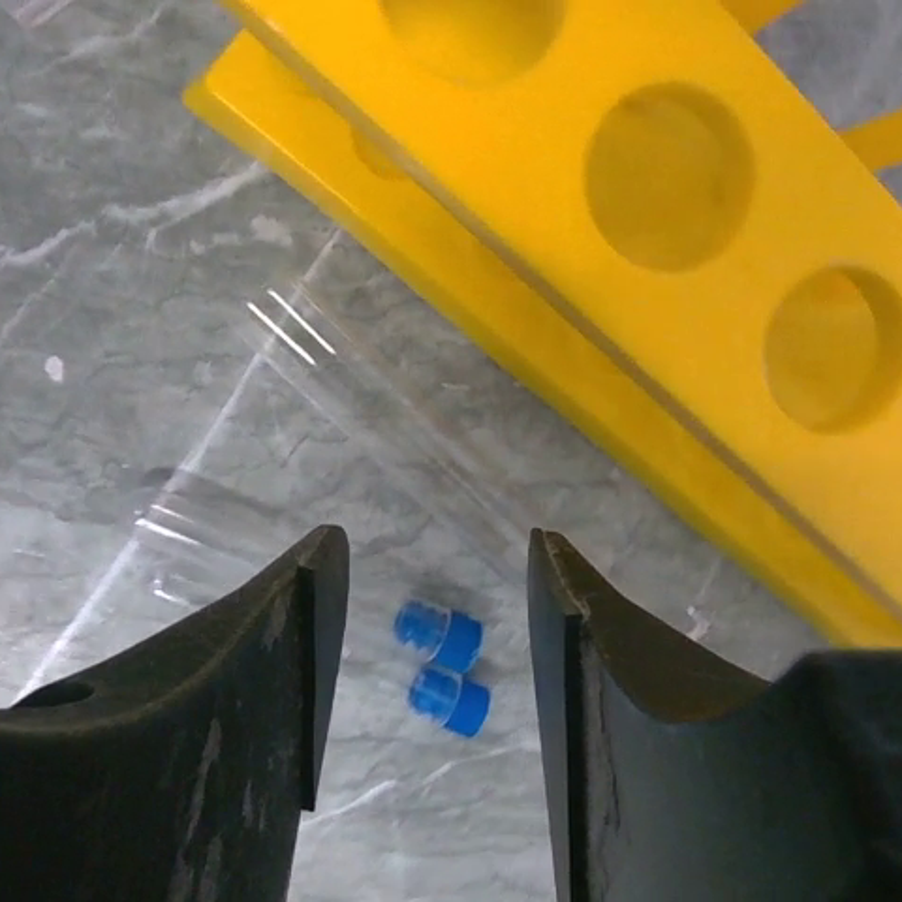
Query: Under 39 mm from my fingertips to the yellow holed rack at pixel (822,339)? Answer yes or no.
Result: No
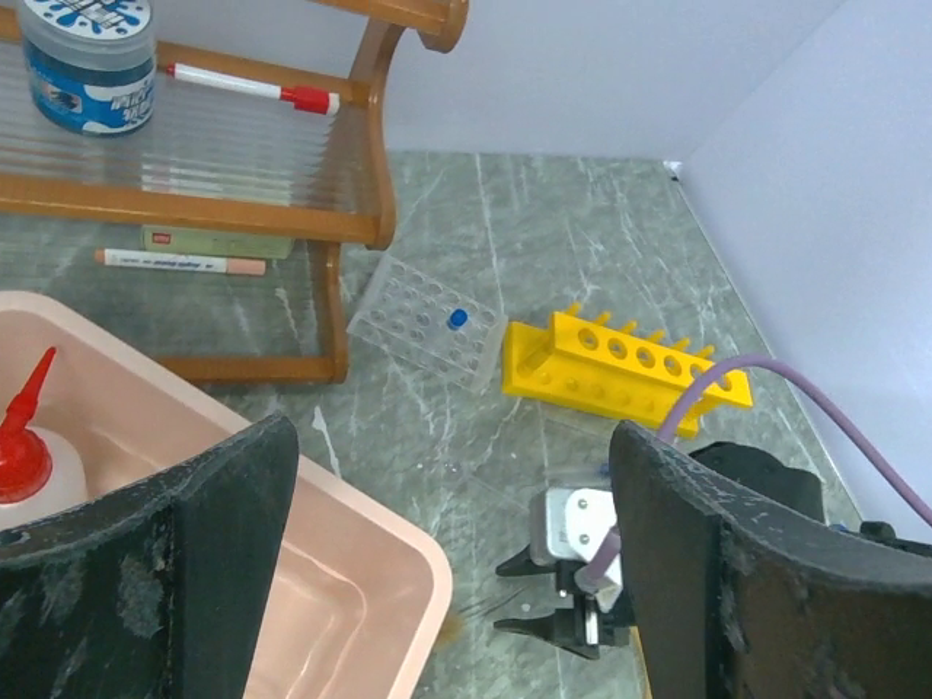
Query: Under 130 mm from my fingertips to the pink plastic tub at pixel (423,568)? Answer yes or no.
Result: No
